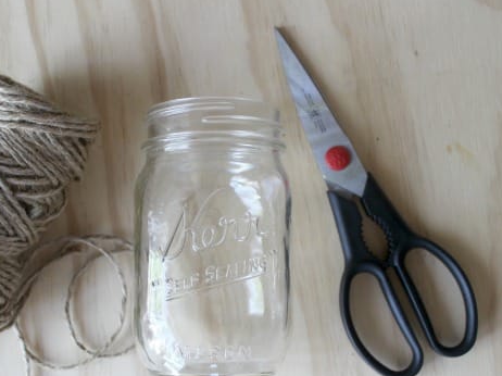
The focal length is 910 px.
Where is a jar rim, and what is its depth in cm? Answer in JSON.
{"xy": [213, 123], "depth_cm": 53.1}
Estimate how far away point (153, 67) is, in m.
0.570
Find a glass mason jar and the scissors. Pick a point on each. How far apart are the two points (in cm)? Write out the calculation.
Glass mason jar: pixel (213, 241), depth ≈ 54.5 cm
Scissors: pixel (383, 215), depth ≈ 54.4 cm
Offset in the image plane ≈ 10.3 cm
Depth offset = 54.5 - 54.4 = 0.1 cm
Straight-line distance = √(offset in the image plane² + depth offset²) = √(10.3² + 0.1²) = 10.3 cm
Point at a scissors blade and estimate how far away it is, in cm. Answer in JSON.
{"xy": [321, 126], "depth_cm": 55.4}
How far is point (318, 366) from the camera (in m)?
0.563
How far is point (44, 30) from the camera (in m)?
0.574
